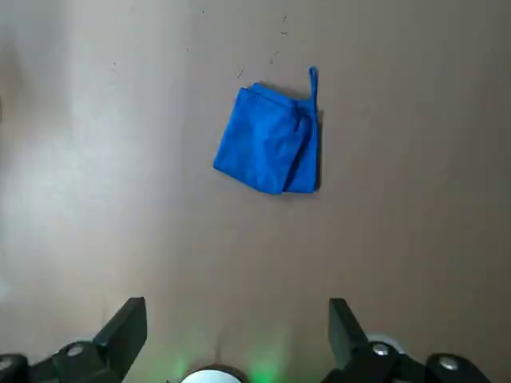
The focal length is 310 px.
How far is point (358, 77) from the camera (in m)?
0.46
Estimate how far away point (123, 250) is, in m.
0.56
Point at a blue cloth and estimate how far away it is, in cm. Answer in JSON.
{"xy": [268, 145], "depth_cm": 46.8}
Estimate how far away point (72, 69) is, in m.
0.47
